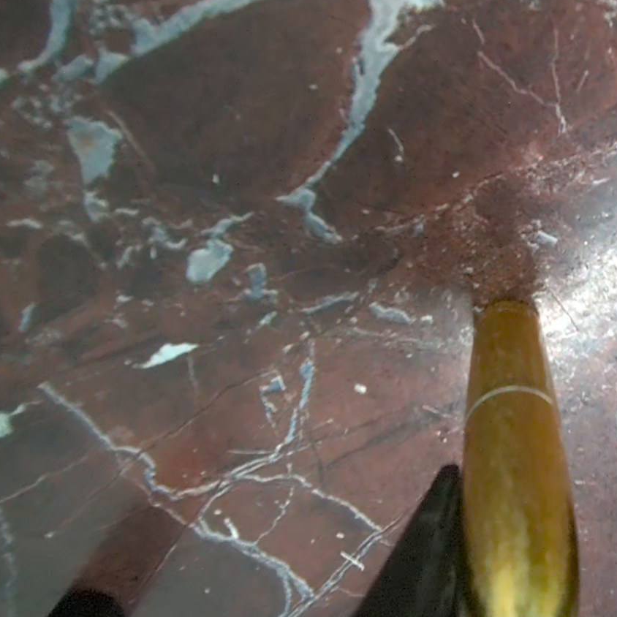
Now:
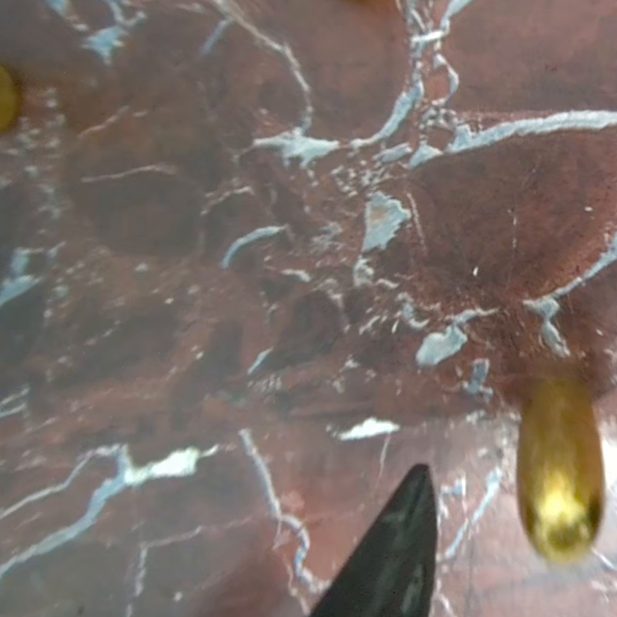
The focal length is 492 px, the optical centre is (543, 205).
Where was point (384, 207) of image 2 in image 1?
[89, 132]
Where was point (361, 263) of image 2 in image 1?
[90, 197]
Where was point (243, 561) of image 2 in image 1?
[97, 493]
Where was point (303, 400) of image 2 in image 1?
[90, 343]
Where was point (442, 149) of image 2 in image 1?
[127, 53]
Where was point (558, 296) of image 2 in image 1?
[312, 185]
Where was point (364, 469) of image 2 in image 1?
[178, 390]
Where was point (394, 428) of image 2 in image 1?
[192, 347]
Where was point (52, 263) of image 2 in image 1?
out of view
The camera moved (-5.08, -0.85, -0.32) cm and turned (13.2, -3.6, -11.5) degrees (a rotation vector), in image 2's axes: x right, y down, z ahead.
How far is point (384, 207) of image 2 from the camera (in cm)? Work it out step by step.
Match in image 1: (89, 132)
Lens distortion: small
With the camera's turn undone = (89, 132) rotated by (-13.2, 3.6, 11.5) degrees = (164, 167)
Disparity in x = 164 - 384 = -220 px
Pixels from centre = 164 - 543 = -379 px
Depth = (focal length × move right - pixels from centre × move ahead) / disparity = (492 × (-5.08) - (-379) × (-0.32)) / (-220) = (-2499.36 - 121.28) / (-220) = -2620.64 / (-220) = 11.9 cm
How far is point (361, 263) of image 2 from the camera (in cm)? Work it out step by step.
Match in image 1: (90, 197)
Lens distortion: small
With the camera's turn undone = (90, 197) rotated by (-13.2, 3.6, 11.5) degrees = (142, 225)
Disparity in x = 142 - 361 = -219 px
Pixels from centre = 142 - 543 = -401 px
Depth = (focal length × move right - pixels from centre × move ahead) / disparity = (492 × (-5.08) - (-401) × (-0.32)) / (-219) = (-2499.36 - 128.32) / (-219) = -2627.68 / (-219) = 12.0 cm
